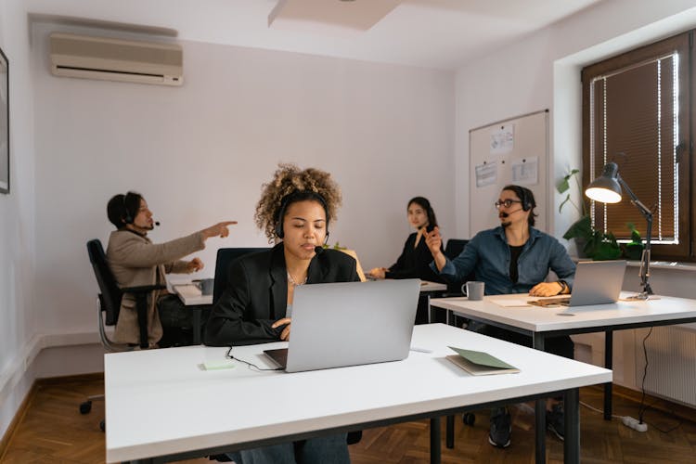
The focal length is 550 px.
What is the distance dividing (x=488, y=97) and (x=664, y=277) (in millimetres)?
2130

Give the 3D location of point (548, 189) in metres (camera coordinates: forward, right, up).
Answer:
(4.12, 1.49, 0.31)

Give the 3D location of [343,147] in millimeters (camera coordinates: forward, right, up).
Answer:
(4875, -37, 746)

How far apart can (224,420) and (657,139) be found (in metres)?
3.44

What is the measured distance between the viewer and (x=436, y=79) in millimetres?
5227

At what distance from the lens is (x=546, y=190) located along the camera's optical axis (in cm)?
415

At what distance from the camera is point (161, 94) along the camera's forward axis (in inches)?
169

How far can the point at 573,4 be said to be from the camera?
3.65 meters

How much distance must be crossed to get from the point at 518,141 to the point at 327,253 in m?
2.88

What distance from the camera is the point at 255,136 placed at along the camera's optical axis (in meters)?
4.57

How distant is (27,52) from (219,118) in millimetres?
1370

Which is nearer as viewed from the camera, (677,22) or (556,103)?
(677,22)

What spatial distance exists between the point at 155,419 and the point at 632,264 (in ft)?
10.8

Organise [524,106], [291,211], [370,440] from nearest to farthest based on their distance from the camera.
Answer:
[291,211], [370,440], [524,106]

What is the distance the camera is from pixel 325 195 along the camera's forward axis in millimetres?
2176

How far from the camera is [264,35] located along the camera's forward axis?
4.26 meters

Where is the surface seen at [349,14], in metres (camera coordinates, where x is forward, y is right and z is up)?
(3.62, 0.01, 1.42)

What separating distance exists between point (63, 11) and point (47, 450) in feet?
9.18

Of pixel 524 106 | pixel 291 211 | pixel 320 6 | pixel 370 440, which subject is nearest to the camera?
pixel 291 211

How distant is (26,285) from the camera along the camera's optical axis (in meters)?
3.66

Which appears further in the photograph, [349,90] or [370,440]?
[349,90]

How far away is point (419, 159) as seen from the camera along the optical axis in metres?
5.18
